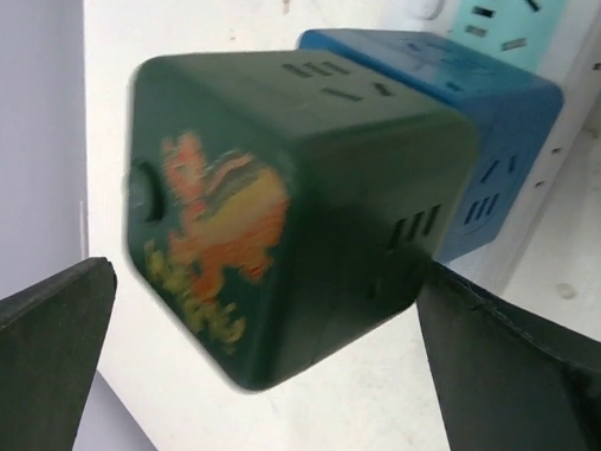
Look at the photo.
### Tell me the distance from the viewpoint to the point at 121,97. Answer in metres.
I'd estimate 0.440 m.

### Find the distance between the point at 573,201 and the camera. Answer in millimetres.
About 189 mm.

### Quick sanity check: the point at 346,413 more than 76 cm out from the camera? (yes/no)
no

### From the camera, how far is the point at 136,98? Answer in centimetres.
It's roughly 11.2 cm from the lens.

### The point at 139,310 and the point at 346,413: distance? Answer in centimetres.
Straight line: 27.4 cm.

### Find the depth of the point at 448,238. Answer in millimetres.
About 151 mm.

